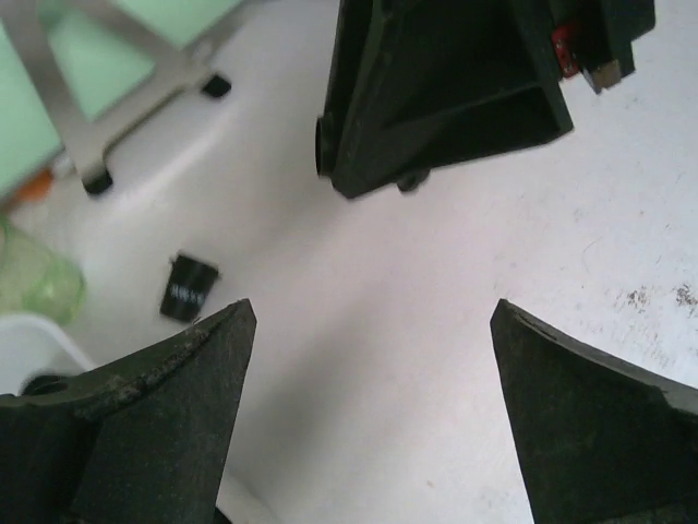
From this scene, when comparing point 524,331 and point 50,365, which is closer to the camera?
point 524,331

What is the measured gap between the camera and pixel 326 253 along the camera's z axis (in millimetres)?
300

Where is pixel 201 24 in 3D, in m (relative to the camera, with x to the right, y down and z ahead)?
(-0.119, -0.191, 0.339)

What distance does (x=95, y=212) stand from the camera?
355mm

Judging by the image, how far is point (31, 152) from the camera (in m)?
0.314

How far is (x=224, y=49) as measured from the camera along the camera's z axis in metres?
0.404

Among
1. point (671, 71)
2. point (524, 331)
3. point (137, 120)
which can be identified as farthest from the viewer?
point (137, 120)

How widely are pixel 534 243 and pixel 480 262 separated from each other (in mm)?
37

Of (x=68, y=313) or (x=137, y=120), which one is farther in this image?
(x=137, y=120)

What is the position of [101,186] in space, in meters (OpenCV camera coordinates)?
(-0.207, -0.065, 0.354)

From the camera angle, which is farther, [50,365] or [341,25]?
[50,365]

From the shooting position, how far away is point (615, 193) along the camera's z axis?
0.279 meters

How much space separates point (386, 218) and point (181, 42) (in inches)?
8.58

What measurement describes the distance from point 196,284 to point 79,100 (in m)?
0.173

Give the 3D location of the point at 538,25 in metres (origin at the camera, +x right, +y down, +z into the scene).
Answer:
(0.047, -0.060, 0.106)

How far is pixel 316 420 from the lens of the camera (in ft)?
0.844

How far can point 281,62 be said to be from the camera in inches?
15.08

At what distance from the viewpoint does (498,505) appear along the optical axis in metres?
0.223

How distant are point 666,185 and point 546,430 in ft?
0.819

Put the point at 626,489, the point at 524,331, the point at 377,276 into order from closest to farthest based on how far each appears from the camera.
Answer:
the point at 626,489 → the point at 524,331 → the point at 377,276

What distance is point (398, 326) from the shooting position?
0.270 metres

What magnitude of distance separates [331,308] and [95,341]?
17.5 centimetres

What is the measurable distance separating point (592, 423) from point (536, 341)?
0.098 ft
